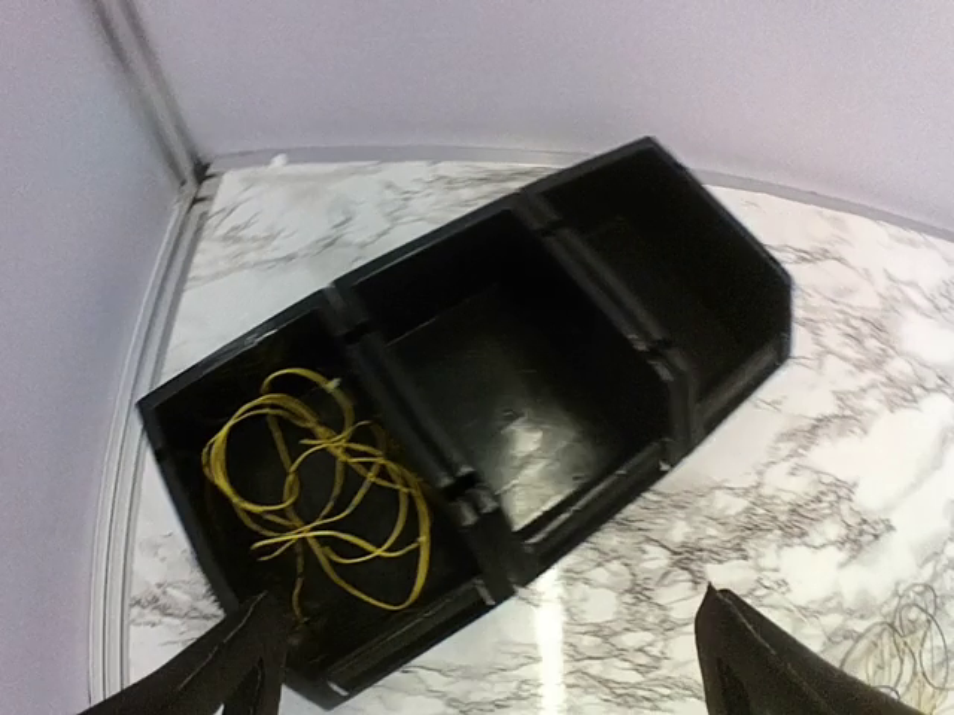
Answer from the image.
| the black two-part bin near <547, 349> offset from fingertips along pointing direction (centimetres) | 24.0 |
| side offset from the fingertips to the black two-part bin (centimetres; use signs: + is right) | 3.8 |
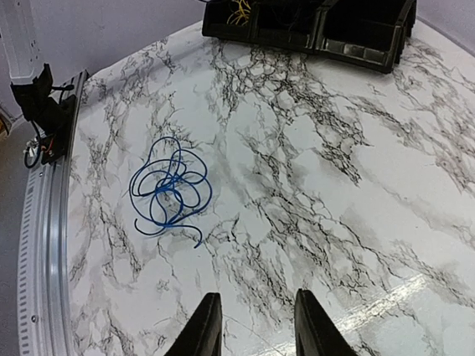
| the metal rail near <43, 322> offset from fingertips along pointing direction (centimetres) | 8.9 |
| side offset from the fingertips to the metal rail near <43, 322> (centimetres; use signs: + is right) | -28.7 |
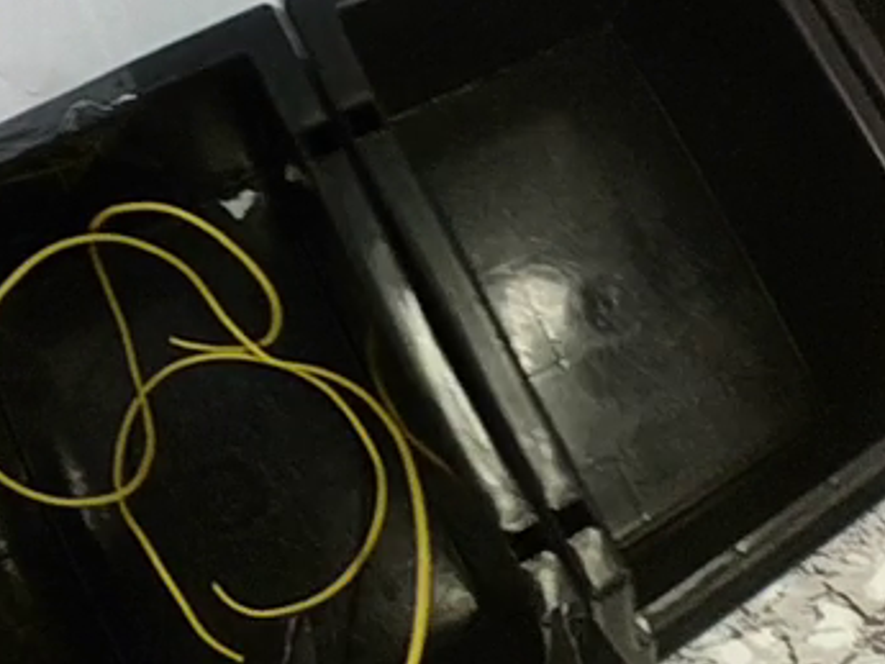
| the black compartment bin near <673, 242> offset from fingertips along pointing direction (centimetres) | 16.8 |
| side offset from the fingertips to the black two-part bin near <696, 178> (centimetres; positive means right) | 8.4 |
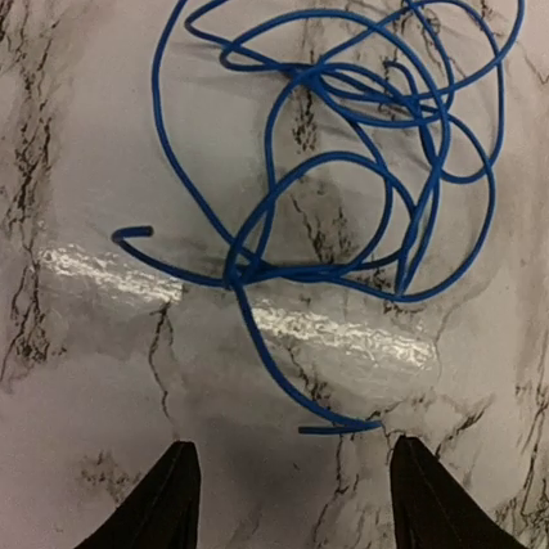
| the blue coil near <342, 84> offset from fingertips along pointing direction (centimetres) | 6.8 |
| side offset from the fingertips to the blue coil (centimetres; use signs: + is right) | 1.4 |
